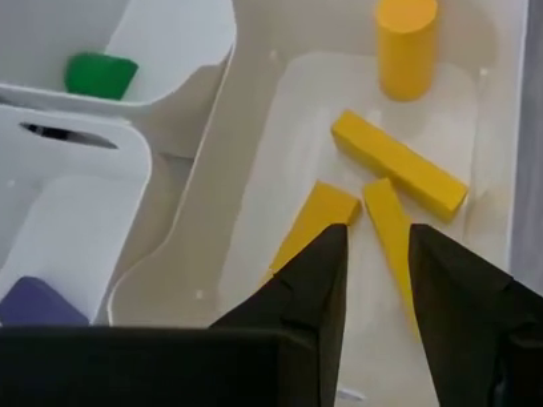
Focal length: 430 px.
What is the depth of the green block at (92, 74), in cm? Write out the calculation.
Actual span ≈ 4.1 cm
Opposite edges: (66, 70), (130, 80)
Span in pixels = √((130 − 66)² + (80 − 70)²) = 65 px
Distance = focal length × actual span ÷ span in pixels = 430 × 4.1 ÷ 65 = 27.1 cm
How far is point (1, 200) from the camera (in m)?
0.25
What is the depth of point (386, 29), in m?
0.20
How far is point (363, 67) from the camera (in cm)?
26.9
